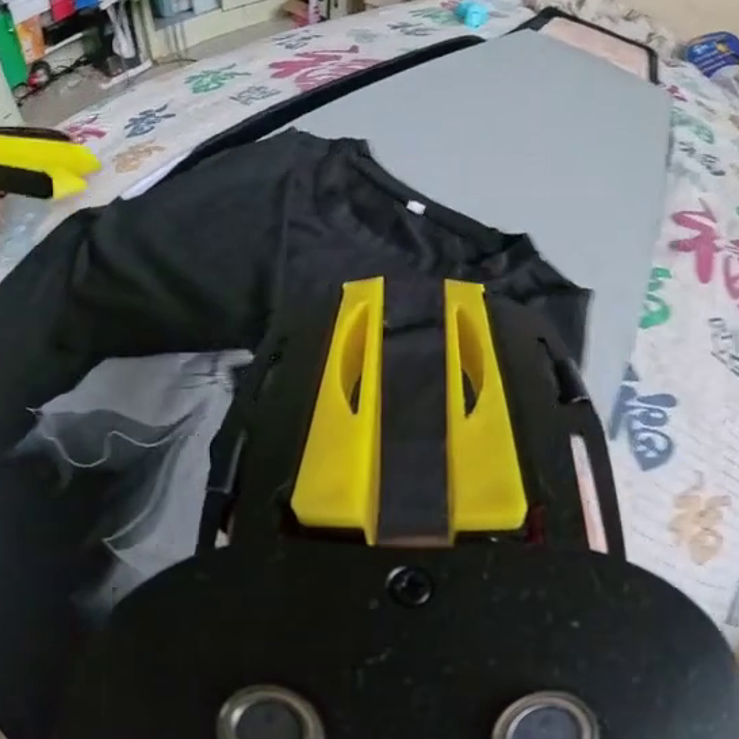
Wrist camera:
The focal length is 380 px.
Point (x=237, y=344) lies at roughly 27.2 cm from the camera.
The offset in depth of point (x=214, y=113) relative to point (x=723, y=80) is -30.1 cm.
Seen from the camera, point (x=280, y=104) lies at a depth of 41.7 cm.
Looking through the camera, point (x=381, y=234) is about 31.5 cm away.
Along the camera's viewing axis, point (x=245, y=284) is 28.9 cm out.
